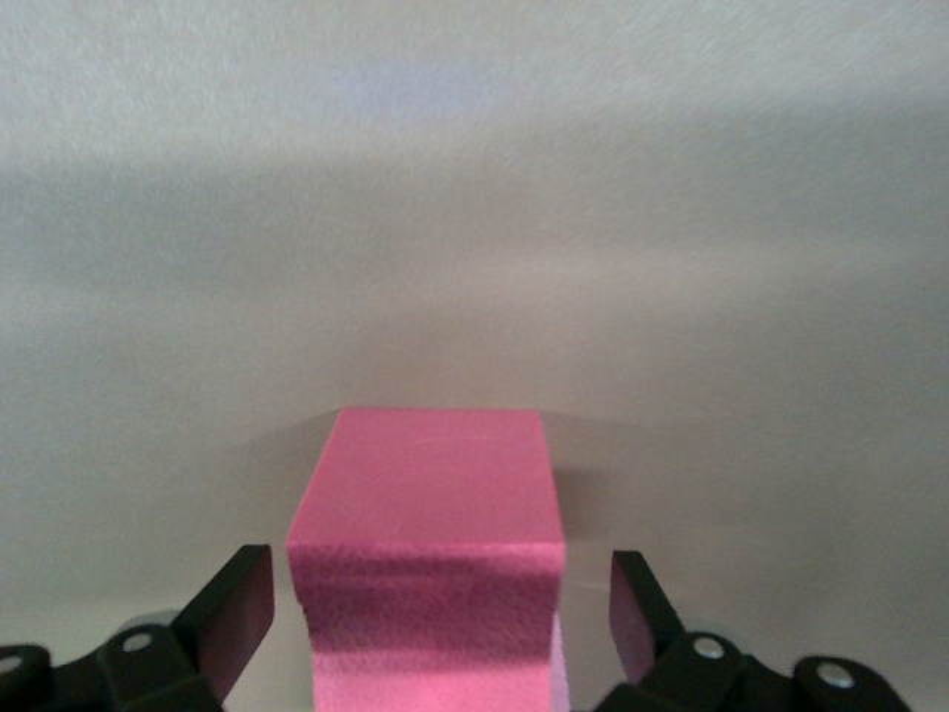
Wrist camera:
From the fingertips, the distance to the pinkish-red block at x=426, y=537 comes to 5.0 centimeters.
